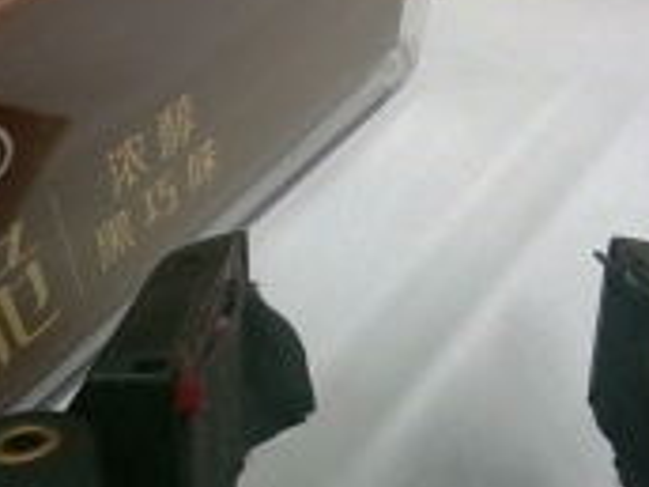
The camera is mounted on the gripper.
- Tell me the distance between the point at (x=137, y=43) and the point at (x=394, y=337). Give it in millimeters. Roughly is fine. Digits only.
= 62
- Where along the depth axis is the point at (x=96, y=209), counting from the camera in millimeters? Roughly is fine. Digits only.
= 105
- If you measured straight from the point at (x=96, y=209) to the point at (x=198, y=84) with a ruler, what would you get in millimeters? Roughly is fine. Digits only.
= 22
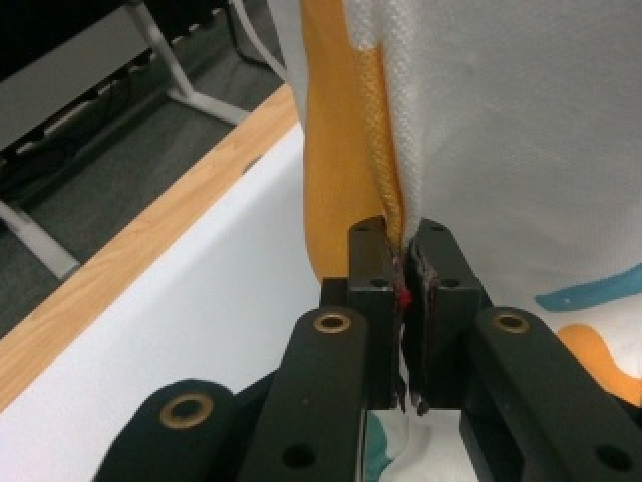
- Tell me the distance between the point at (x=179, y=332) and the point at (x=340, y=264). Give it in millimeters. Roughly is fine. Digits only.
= 214
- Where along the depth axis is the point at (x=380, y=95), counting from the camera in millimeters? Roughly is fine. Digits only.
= 86
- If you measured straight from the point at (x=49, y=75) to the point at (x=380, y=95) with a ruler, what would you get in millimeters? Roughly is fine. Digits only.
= 1803
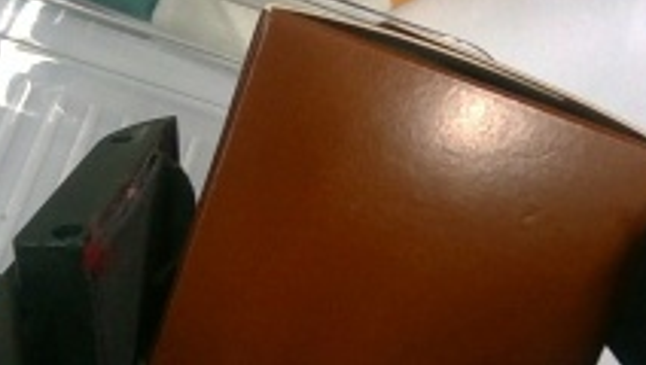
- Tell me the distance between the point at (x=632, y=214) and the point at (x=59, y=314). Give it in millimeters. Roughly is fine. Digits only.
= 67
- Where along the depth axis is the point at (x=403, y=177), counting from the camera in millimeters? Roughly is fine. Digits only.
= 78
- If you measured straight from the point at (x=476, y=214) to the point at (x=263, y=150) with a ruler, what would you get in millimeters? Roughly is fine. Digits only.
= 26
